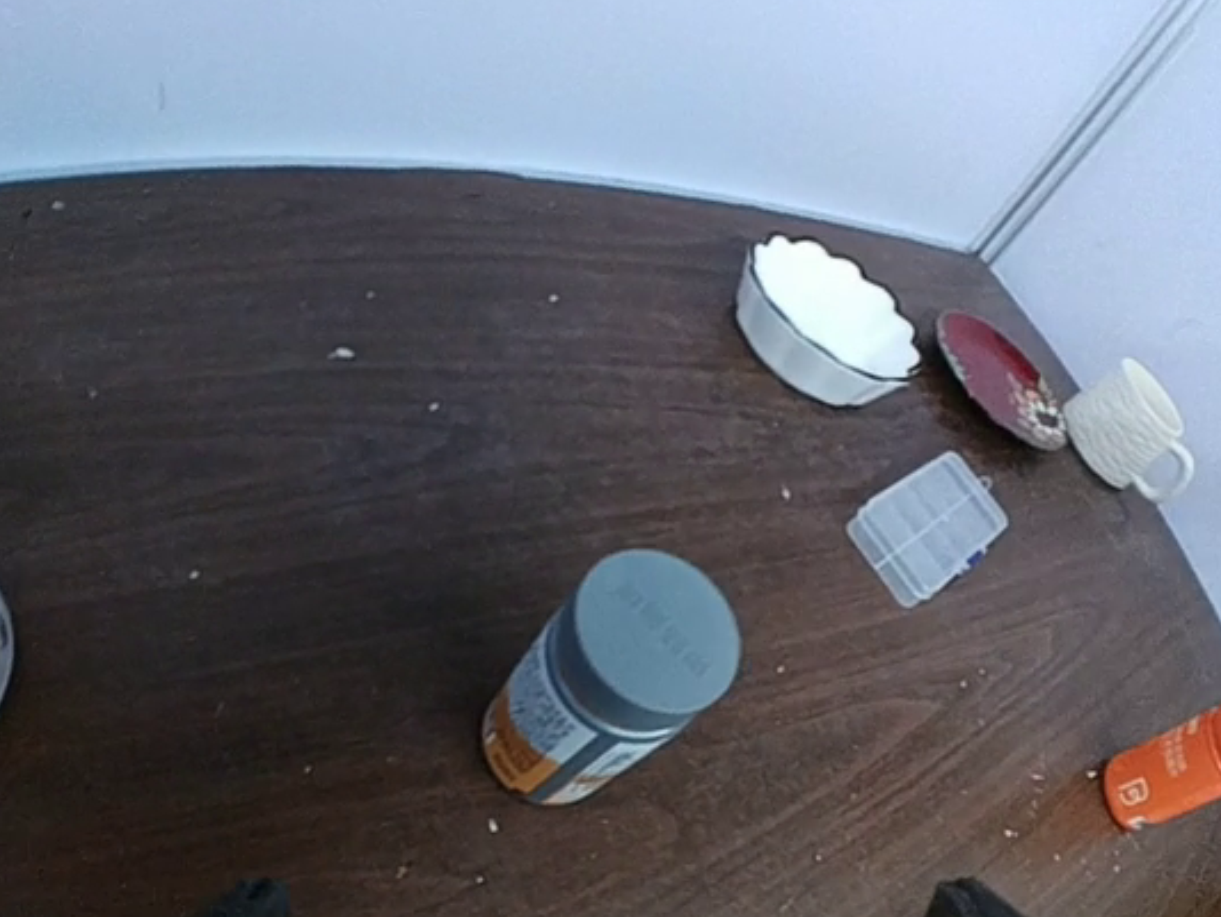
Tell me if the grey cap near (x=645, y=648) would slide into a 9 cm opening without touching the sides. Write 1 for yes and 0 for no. 1
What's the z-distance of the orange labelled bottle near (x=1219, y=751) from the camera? 33.2 cm, roughly.
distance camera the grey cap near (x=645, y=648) 20.9 cm from the camera.
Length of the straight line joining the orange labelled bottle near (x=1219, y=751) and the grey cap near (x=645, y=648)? 37.5 cm or so.
